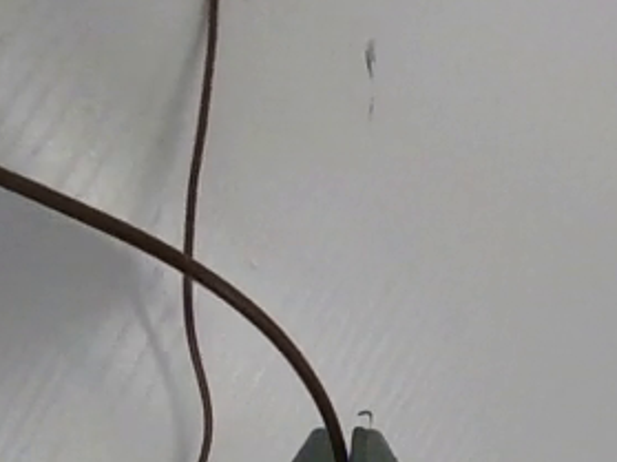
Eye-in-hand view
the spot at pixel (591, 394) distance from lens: 25.8 cm
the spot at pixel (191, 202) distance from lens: 17.8 cm
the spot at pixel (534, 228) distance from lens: 22.9 cm
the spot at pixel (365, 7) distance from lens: 19.0 cm
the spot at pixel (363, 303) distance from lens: 20.6 cm
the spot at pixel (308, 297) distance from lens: 19.7 cm
